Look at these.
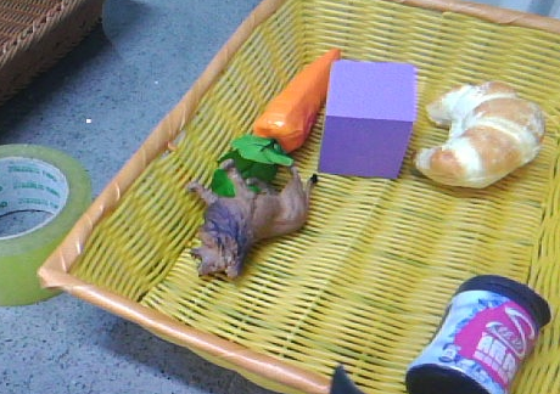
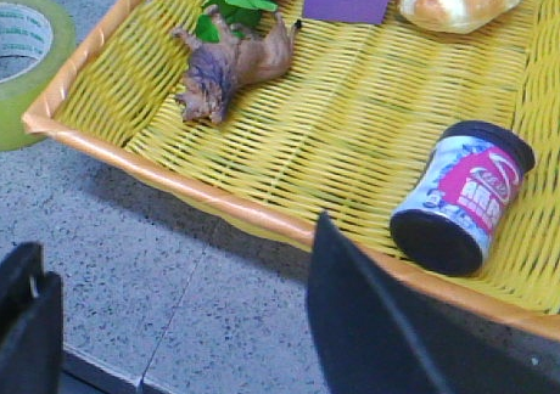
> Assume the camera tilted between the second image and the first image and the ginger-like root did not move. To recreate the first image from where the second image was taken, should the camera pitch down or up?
up
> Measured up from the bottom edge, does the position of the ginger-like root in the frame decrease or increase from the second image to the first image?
decrease
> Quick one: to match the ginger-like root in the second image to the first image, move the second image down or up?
down
